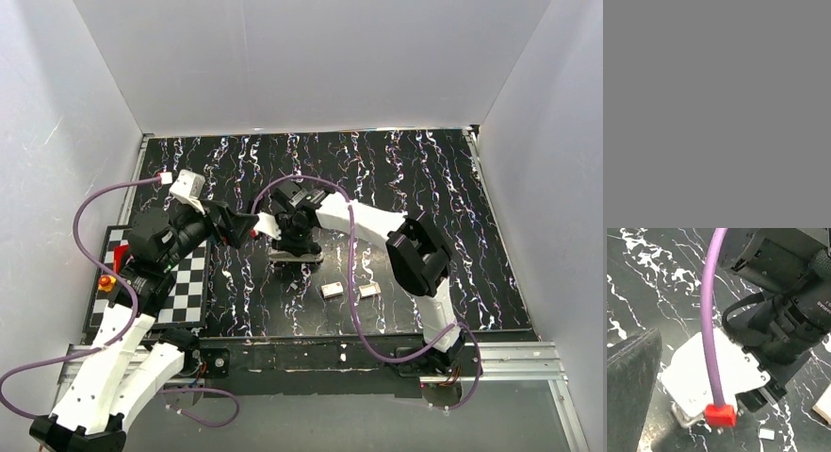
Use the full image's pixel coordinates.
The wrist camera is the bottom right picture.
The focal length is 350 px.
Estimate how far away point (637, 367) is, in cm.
12.2
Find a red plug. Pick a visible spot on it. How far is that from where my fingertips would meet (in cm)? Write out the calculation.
Where the fingertips would meet: pixel (762, 338), depth ≈ 14.9 cm
Red plug: pixel (721, 414), depth ≈ 22.1 cm
Ahead = object depth - fingertip depth = 22.1 - 14.9 = 7.2 cm
Right of the fingertips ≈ -2.7 cm
Down from the fingertips ≈ 5.7 cm
Straight-line distance = √(ahead² + right² + down²) = √(7.2² + (-2.7)² + 5.7²) = 9.6 cm
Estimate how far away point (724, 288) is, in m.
0.52
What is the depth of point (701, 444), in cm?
39.8
